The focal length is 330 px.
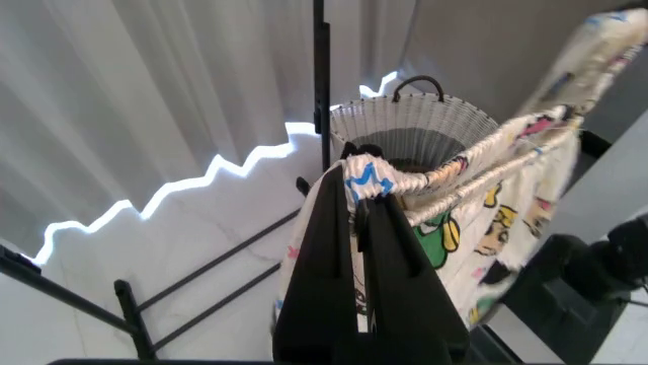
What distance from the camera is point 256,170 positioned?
1.384 meters

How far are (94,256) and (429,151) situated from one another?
4.022 ft

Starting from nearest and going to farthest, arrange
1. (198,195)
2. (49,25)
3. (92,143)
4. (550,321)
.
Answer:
(550,321)
(49,25)
(92,143)
(198,195)

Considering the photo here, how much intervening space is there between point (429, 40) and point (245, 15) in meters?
0.950

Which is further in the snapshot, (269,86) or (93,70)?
(269,86)

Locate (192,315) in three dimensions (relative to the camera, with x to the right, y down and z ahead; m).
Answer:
(-0.409, 0.424, 1.047)

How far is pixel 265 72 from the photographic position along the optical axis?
3.898ft

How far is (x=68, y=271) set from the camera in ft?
3.669

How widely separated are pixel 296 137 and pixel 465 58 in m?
0.842

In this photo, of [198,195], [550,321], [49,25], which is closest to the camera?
[550,321]

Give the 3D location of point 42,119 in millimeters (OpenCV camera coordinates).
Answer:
(-770, -174, 902)

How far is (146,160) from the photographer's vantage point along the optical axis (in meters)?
1.165

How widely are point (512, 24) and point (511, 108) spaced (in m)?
0.337

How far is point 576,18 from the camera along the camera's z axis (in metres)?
1.112

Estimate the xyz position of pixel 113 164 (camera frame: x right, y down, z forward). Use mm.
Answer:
(-689, -59, 1091)

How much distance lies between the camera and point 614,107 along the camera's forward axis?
1.303 m

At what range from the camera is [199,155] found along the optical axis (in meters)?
1.297

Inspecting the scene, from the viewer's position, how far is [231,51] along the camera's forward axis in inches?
42.26

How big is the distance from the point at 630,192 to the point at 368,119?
2.155 feet

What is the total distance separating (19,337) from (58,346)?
4.85 inches

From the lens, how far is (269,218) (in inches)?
49.54

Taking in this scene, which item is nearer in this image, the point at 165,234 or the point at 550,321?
the point at 550,321

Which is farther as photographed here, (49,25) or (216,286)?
(216,286)
